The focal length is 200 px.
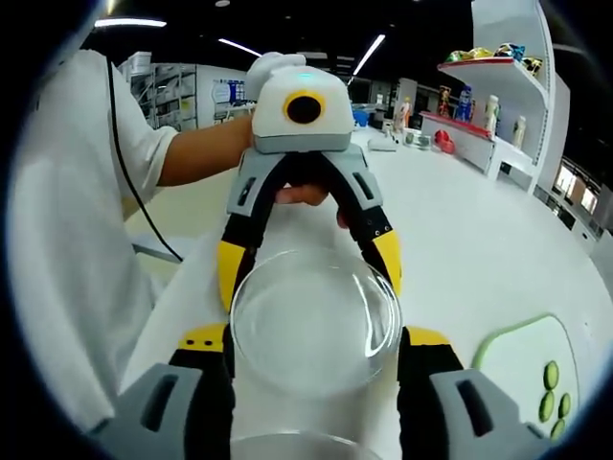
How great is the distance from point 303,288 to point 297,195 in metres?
0.08

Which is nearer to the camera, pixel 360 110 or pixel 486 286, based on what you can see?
pixel 486 286

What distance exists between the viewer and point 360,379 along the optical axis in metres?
0.10

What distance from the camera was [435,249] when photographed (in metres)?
0.20

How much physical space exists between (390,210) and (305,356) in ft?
0.70

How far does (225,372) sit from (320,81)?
168 millimetres

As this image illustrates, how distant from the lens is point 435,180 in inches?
15.39

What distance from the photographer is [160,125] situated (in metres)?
2.90

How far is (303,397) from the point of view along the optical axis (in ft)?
0.29

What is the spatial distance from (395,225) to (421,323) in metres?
0.13

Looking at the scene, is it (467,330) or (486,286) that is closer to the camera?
(467,330)

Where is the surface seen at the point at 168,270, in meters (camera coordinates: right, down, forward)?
(-0.289, 0.077, 0.303)

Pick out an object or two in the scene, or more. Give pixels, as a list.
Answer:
- board (522,359)

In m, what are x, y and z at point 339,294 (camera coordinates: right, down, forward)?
(0.015, 0.045, 0.138)

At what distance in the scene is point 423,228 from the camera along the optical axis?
233 millimetres

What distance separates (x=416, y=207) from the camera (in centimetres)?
27.7

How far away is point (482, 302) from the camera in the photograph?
139mm

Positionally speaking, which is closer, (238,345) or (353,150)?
(238,345)
